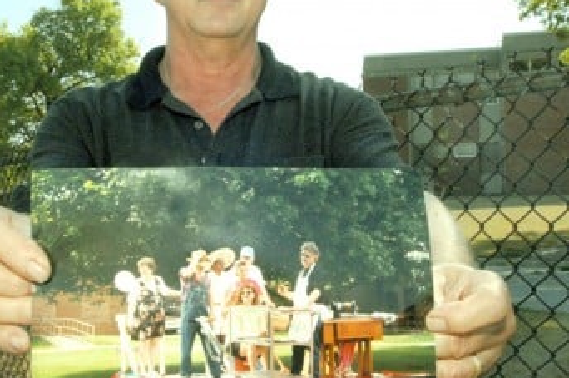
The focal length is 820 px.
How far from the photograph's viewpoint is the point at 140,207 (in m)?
1.30

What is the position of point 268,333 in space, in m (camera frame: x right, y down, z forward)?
(-0.03, 0.23, 1.31)

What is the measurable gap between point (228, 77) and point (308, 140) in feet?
0.88

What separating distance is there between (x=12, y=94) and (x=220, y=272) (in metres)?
34.6

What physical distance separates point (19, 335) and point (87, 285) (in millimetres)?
146

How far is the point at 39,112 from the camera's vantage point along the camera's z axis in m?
34.3

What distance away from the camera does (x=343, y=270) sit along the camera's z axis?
1.32 metres

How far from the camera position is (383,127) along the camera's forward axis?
1.71 metres

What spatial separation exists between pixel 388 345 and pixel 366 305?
69 millimetres

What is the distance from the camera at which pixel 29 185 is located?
4.74ft

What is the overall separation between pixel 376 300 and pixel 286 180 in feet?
0.78

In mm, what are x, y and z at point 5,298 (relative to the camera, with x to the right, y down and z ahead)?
(-442, 175, 1286)

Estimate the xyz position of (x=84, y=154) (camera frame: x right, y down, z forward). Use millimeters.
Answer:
(-414, -72, 1674)

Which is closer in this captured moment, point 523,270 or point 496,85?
point 496,85

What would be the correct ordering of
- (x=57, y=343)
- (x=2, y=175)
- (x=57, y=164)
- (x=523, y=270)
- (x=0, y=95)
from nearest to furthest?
(x=57, y=343) < (x=57, y=164) < (x=2, y=175) < (x=523, y=270) < (x=0, y=95)

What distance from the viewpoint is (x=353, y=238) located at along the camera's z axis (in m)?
1.34

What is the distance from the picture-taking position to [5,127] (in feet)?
110

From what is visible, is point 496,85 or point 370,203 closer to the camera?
point 370,203

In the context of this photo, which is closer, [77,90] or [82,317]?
[82,317]

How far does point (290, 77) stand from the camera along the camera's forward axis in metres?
1.83

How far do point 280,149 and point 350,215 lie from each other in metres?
0.39

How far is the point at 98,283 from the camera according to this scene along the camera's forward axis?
4.19 feet

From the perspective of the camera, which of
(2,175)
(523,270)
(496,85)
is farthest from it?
(523,270)
